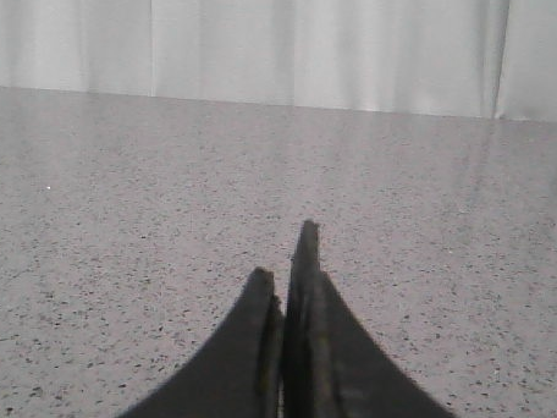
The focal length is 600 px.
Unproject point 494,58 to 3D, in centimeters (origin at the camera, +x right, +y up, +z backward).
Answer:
(26.7, 18.7, -72.9)

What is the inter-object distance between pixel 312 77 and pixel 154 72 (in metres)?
0.200

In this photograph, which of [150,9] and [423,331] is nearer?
[423,331]

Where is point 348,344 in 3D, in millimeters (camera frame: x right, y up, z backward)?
(10, -20, -90)

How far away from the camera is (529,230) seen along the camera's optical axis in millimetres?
424

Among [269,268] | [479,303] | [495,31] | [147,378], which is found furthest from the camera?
[495,31]

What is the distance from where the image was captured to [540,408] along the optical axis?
0.829 feet

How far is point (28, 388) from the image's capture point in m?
0.253

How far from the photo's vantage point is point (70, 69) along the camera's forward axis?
764 millimetres

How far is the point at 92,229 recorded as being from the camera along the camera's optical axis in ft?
1.297

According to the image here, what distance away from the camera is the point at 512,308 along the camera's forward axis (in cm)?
32.5

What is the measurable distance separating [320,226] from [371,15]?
1.314 feet

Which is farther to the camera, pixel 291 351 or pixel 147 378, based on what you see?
pixel 147 378

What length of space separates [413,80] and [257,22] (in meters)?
0.208

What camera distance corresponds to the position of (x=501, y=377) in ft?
0.887

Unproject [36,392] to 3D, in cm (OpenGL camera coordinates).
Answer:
(-9.7, -7.4, -25.0)

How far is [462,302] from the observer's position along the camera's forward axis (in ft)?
1.077

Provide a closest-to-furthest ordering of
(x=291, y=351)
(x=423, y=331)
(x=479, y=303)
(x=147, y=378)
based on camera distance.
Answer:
(x=291, y=351)
(x=147, y=378)
(x=423, y=331)
(x=479, y=303)

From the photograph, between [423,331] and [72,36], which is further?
[72,36]

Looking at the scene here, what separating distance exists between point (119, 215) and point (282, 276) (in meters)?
0.137

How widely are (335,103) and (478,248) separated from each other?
0.408 metres

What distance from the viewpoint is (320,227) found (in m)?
0.412

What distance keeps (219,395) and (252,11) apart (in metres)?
0.699
